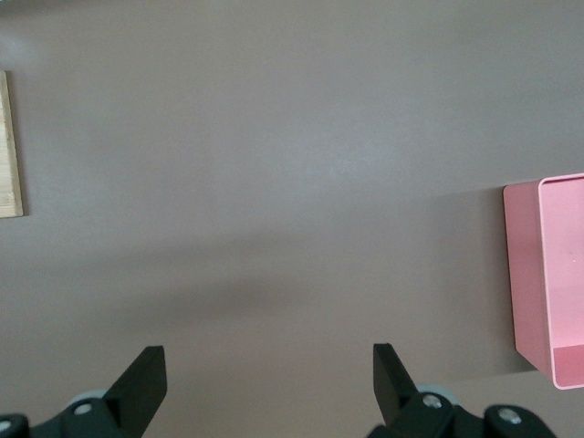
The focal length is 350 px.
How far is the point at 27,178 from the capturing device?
585mm

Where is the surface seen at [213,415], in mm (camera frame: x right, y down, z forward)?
(-143, 348, 625)

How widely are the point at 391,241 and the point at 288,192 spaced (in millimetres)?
194

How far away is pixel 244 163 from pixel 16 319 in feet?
1.565

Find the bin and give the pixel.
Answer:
(547, 274)

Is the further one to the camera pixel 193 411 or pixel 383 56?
pixel 193 411

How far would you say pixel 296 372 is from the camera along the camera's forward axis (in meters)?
0.620

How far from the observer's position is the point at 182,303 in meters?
0.607

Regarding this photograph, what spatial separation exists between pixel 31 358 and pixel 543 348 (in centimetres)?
84.8

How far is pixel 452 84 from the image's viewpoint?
58.2 cm

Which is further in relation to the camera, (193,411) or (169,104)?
(193,411)

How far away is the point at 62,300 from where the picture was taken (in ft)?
1.979

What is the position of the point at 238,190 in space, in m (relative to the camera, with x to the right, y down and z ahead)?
(-0.093, -0.051, 0.592)

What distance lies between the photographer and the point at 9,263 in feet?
1.955

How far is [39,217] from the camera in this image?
23.24 inches

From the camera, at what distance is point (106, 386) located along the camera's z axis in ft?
2.022

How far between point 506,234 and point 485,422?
59.5cm
